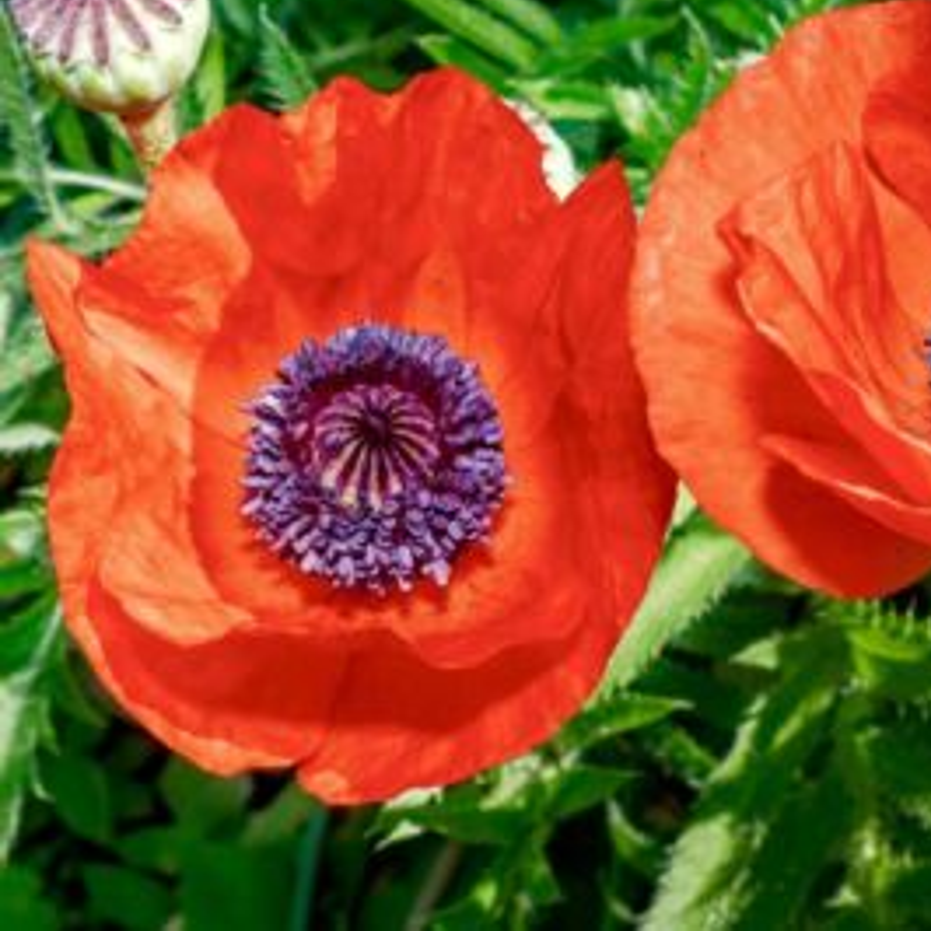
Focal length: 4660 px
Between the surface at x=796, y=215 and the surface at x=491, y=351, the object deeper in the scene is the surface at x=491, y=351.
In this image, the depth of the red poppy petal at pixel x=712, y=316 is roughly 24 inches.
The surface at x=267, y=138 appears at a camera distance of 26 inches.
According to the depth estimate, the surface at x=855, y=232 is 24 inches from the camera.
